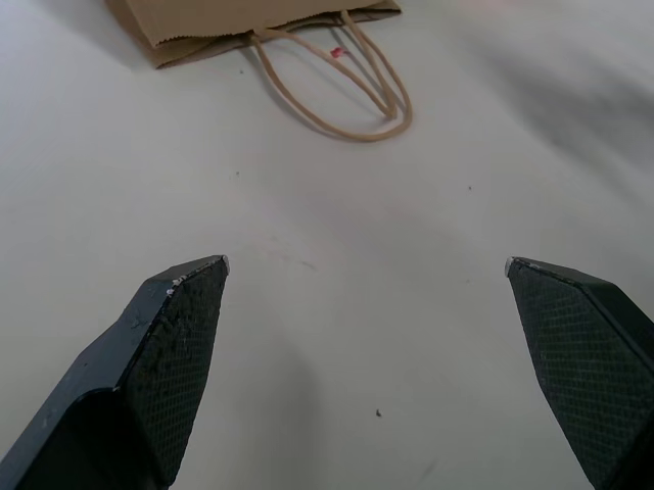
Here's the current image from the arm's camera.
Operator: What is the depth value of the point at [609, 471]?
Robot: 6.4 cm
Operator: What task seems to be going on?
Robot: The open gripper may be about to pick up or move the paper bag, though the photo doesn't make the task certain.
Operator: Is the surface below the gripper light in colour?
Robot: Yes, the surface is a whitish grey.
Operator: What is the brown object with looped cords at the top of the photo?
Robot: It looks like a brown paper bag.
Operator: Give me the range from the camera to the handles near [342, 87].
Robot: 23.9 cm
Operator: In this picture, how far from the camera is the point at [159, 52]?
Robot: 21.9 cm
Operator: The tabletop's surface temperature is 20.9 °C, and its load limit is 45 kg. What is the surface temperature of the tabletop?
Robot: The tabletop's surface temperature is 20.9 °C.
